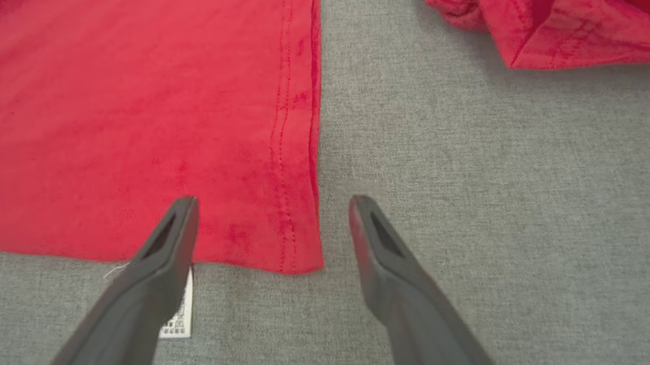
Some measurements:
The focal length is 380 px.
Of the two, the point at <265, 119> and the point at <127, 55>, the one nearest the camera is the point at <265, 119>.
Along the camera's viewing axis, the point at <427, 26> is 205 millimeters out.
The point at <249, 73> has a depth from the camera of 193 millimeters.
